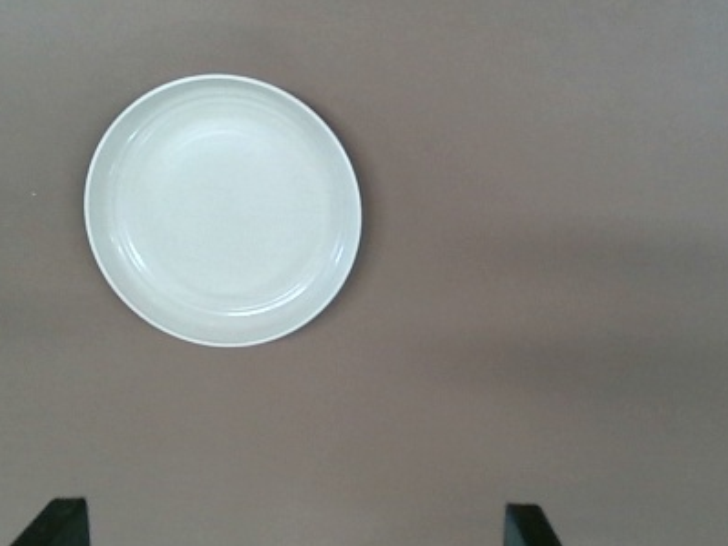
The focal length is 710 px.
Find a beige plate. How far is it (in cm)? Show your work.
Location: (221, 209)
Opposite edges: (84, 210), (362, 210)
Span in the image = 362 - 84 = 278 px
Real span ~ 20.0 cm
Depth = focal length * real span / span in the image = 710 * 20.0 / 278 = 51.1 cm
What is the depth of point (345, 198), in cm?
51.1
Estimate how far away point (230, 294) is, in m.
0.544
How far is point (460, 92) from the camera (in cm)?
50.7
